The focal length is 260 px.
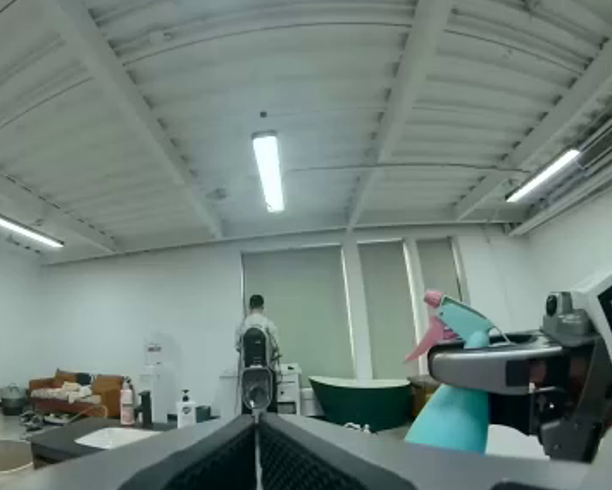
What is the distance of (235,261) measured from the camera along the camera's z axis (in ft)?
12.380

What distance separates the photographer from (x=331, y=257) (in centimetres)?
399.3

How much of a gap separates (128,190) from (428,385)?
3996 mm

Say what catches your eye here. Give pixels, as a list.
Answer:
- spray bottle (454, 397)

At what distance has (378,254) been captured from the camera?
4.021 metres

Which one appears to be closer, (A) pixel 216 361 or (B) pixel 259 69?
(B) pixel 259 69

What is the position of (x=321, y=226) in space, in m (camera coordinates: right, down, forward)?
(0.225, -0.261, 3.793)

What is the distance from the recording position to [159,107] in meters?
1.663

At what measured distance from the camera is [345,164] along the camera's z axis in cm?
277.5

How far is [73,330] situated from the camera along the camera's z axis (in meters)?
3.102

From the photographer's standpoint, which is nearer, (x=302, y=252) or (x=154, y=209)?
(x=154, y=209)

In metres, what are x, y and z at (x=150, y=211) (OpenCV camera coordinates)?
(-1.977, -0.487, 2.987)

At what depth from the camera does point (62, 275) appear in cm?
339.5

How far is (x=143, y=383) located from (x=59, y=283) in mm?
2663

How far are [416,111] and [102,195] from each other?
130.41 inches

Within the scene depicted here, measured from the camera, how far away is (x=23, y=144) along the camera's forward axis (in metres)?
1.404

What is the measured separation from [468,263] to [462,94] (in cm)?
285.8

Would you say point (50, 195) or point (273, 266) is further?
point (273, 266)
